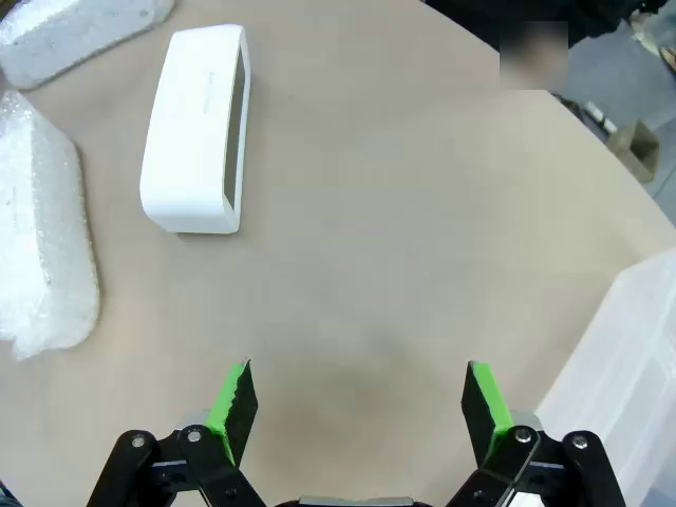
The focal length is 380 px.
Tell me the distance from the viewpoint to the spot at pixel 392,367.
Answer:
25.1 cm
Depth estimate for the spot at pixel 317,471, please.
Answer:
23.4 cm
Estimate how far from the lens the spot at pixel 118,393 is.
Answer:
23.0 cm
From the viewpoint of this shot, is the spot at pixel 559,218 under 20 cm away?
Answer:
No
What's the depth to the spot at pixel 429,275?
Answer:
26.4 cm
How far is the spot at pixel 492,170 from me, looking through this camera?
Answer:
28.3 cm
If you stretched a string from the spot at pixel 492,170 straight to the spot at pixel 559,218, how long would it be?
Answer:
7.2 cm
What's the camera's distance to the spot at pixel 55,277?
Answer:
17.7 cm
